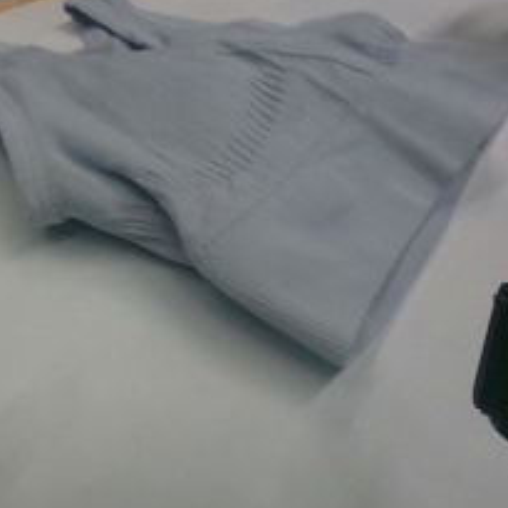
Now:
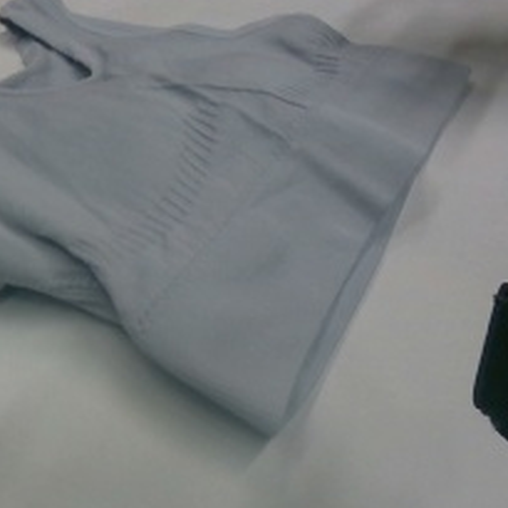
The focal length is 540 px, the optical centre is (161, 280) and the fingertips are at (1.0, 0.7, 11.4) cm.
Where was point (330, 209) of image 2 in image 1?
[395, 173]
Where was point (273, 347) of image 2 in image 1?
[340, 288]
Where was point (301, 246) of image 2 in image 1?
[365, 202]
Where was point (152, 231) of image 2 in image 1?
[217, 174]
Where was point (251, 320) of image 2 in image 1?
[317, 262]
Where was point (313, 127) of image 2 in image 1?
[380, 94]
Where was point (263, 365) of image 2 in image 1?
[331, 301]
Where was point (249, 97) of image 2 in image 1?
[315, 63]
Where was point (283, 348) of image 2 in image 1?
[350, 290]
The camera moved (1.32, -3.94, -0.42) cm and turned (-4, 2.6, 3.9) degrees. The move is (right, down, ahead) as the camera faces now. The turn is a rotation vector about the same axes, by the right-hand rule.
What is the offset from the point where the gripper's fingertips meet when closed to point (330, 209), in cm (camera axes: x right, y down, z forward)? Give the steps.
Match in image 1: (395, 173)
Lens distortion: small
Corrected for the turn = (395, 173) rotated by (4, -2.6, -3.9) degrees = (361, 121)
Shift in y = 121 - 209 = -88 px
Pixels from centre = 121 - 280 = -159 px
Depth = (focal length * move down - pixels from centre * move ahead) / shift = (540 * (-3.94) - (-159) * (-0.42)) / (-88) = (-2127.6 - 66.78) / (-88) = -2194.38 / (-88) = 24.9 cm
Right of the camera = (x - centre x) * depth / focal length = (330 - 161) * 24.9 / 540 = 7.8 cm
Down from the camera = (y - centre y) * depth / focal length = (209 - 280) * 24.9 / 540 = -3.3 cm
From the fingertips = (right, down, depth) - fingertips = (7.8, -3.3, 24.9) - (1.0, 0.7, 11.4) = (6.8, -4.0, 13.5) cm
Would the fingertips close on that exact spot? no
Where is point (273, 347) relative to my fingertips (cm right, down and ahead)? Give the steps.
Match in image 1: (340, 288)
Lens distortion: small
Corrected for the turn = (340, 288) rotated by (4, -2.6, -3.9) degrees = (312, 239)
Shift in y = 239 - 347 = -108 px
Pixels from centre = 239 - 280 = -41 px
Depth = (focal length * move down - pixels from centre * move ahead) / shift = (540 * (-3.94) - (-41) * (-0.42)) / (-108) = (-2127.6 - 17.22) / (-108) = -2144.82 / (-108) = 19.9 cm
Right of the camera = (x - centre x) * depth / focal length = (273 - 161) * 19.9 / 540 = 4.1 cm
Down from the camera = (y - centre y) * depth / focal length = (347 - 280) * 19.9 / 540 = 2.5 cm
From the fingertips = (right, down, depth) - fingertips = (4.1, 2.5, 19.9) - (1.0, 0.7, 11.4) = (3.1, 1.8, 8.5) cm
Would the fingertips close on that exact spot? no
